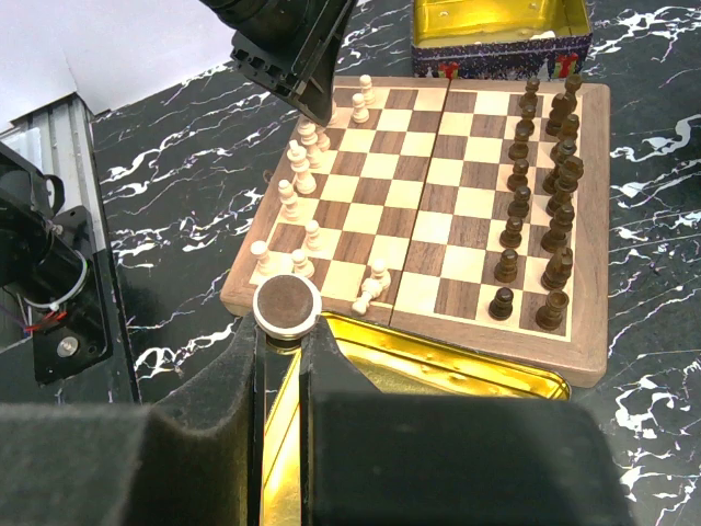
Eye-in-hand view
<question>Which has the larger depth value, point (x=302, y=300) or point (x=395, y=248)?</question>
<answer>Point (x=395, y=248)</answer>
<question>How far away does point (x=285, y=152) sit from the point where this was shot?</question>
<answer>0.465 m</answer>
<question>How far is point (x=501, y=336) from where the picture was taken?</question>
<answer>0.337 m</answer>
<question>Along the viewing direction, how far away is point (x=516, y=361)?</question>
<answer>0.329 m</answer>
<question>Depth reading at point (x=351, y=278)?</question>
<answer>0.379 m</answer>
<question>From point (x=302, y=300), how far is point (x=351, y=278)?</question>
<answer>0.260 m</answer>
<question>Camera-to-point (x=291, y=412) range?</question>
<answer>0.335 m</answer>
